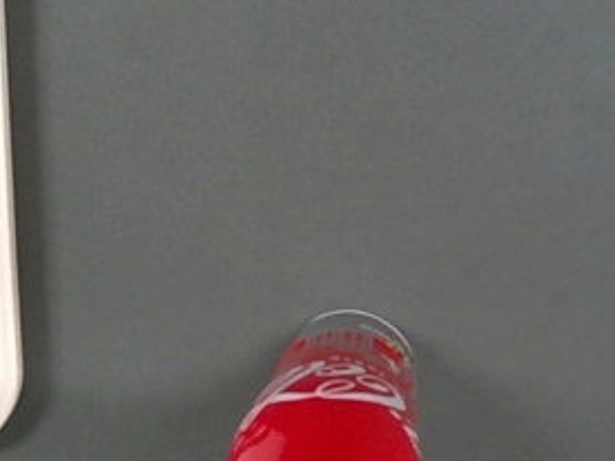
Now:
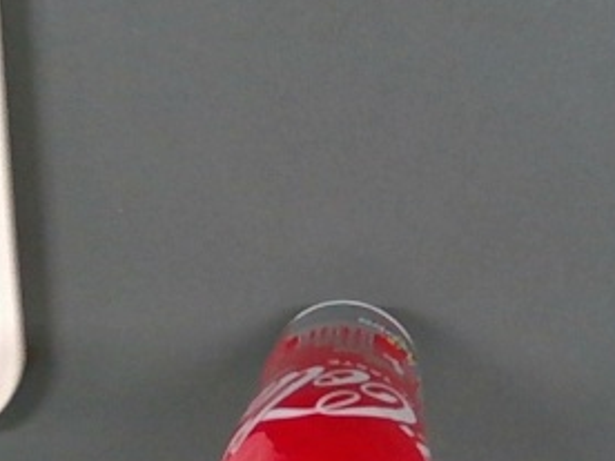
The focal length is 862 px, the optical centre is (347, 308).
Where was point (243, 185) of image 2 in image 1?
[237, 212]
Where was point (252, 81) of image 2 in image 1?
[246, 112]
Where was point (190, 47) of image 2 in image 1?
[187, 80]
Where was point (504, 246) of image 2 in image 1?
[488, 270]
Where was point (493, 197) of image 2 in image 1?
[477, 223]
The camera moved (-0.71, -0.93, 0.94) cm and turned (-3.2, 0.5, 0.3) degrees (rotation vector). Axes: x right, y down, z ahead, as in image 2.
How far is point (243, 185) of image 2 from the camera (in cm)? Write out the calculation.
Same point in image 1: (237, 212)
Lens distortion: small
With the camera's turn undone = (237, 212) rotated by (3.2, -0.5, -0.3) degrees = (228, 163)
Parallax in y = 163 - 185 = -22 px
Pixels from centre = 163 - 308 = -145 px
Depth = (focal length · move down - pixels from centre · move ahead) / parallax = (862 · (-0.93) - (-145) · 0.94) / (-22) = (-801.66 - (-136.3)) / (-22) = -665.36 / (-22) = 30.2 cm
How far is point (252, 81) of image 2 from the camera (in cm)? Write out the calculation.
Same point in image 1: (246, 112)
Lens distortion: small
With the camera's turn undone = (246, 112) rotated by (3.2, -0.5, -0.3) degrees = (236, 61)
Parallax in y = 61 - 81 = -20 px
Pixels from centre = 61 - 308 = -247 px
Depth = (focal length · move down - pixels from centre · move ahead) / parallax = (862 · (-0.93) - (-247) · 0.94) / (-20) = (-801.66 - (-232.18)) / (-20) = -569.48 / (-20) = 28.5 cm
